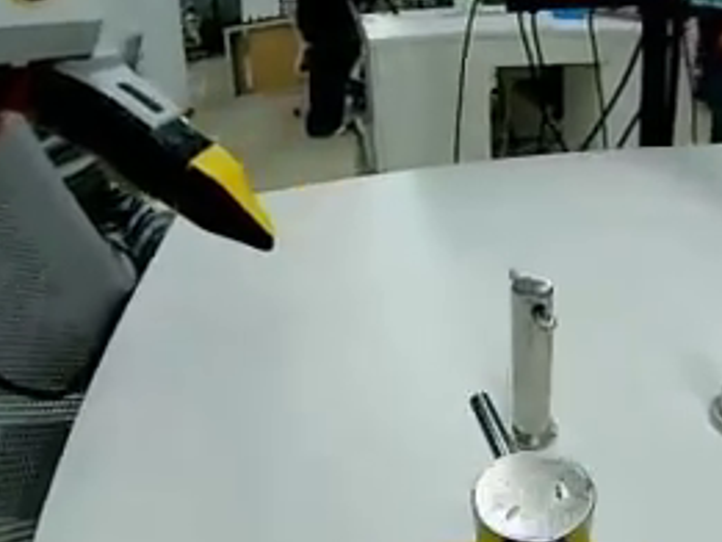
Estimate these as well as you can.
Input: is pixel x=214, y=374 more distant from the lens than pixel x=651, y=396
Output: yes
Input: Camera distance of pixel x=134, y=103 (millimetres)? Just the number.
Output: 232
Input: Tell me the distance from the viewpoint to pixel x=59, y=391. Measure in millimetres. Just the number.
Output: 283
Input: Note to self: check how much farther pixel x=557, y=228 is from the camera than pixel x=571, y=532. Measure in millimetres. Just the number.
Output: 276
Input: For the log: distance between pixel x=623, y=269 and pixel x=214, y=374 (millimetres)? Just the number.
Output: 223
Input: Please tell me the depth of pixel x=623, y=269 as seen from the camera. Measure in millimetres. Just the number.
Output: 302
